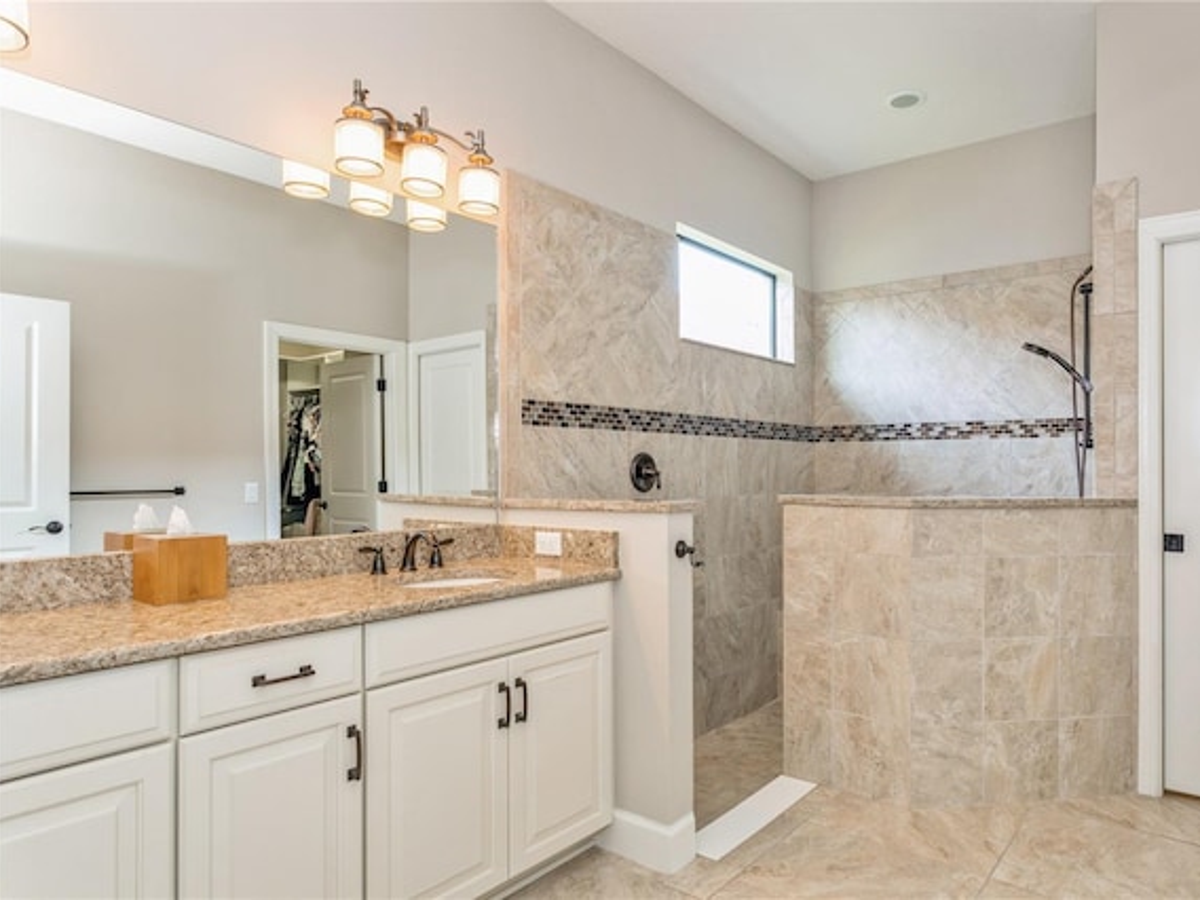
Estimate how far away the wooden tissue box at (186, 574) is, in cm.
179.4
